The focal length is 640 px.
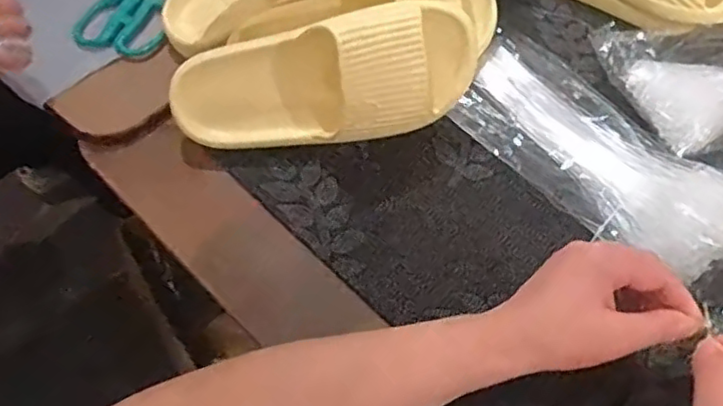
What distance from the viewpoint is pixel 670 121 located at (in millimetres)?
560

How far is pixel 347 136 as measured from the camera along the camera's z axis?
522 millimetres

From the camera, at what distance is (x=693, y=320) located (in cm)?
38.3

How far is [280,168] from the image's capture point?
0.549 meters

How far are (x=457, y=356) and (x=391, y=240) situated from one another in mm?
154

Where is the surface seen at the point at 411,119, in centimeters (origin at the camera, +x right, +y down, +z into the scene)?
(4.2, -6.9, 53.3)

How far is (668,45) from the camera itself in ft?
1.962

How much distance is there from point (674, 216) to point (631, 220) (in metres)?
0.032

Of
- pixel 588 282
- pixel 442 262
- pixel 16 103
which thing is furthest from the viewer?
pixel 16 103

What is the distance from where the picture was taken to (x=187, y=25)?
1.963 ft

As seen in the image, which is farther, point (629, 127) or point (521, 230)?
point (629, 127)

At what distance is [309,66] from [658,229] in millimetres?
305

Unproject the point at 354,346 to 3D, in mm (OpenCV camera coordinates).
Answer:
(-4, 88, 398)

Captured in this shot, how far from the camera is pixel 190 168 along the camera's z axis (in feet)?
1.816

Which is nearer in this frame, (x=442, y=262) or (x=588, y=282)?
(x=588, y=282)

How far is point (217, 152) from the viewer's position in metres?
0.549

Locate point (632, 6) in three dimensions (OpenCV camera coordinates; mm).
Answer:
(273, -198, 630)

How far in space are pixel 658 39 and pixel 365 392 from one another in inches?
17.51

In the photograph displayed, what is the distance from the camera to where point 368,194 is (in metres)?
0.535

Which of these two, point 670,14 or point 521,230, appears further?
point 670,14

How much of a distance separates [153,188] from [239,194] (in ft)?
0.243

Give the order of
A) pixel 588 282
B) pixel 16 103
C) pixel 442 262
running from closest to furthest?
pixel 588 282 < pixel 442 262 < pixel 16 103

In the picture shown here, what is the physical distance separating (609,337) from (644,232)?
0.152 meters
